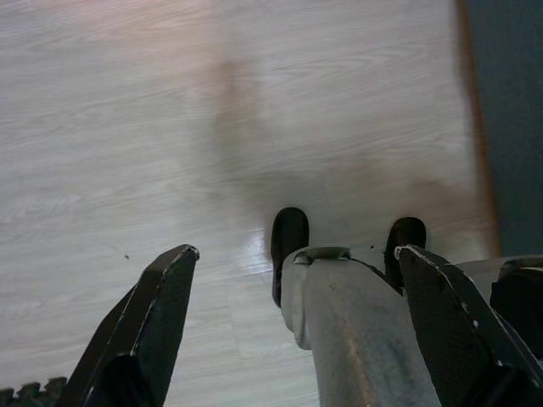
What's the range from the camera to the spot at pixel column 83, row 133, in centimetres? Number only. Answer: 66.2
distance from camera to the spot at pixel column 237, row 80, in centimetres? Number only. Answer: 64.7
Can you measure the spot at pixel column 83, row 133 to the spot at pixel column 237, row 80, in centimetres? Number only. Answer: 31.4
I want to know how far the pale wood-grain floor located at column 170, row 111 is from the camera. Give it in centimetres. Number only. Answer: 65.3
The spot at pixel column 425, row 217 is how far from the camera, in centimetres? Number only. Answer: 67.6
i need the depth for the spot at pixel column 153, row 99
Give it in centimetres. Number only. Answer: 65.0
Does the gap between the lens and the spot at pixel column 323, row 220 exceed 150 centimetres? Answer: nope
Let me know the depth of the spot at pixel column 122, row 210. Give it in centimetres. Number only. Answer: 67.5
